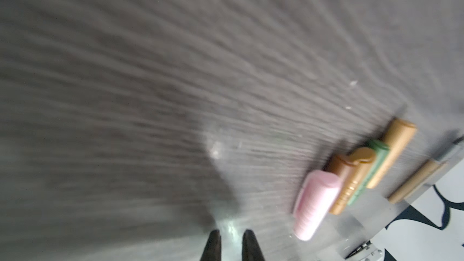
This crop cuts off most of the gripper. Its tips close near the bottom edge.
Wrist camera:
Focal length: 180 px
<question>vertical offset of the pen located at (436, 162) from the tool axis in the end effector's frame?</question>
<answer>It's 5.5 centimeters down in the gripper's frame.</answer>
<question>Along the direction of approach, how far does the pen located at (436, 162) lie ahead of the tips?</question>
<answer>I'd say 14.7 centimeters.</answer>
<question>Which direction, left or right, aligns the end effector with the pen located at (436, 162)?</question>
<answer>Should be right.</answer>
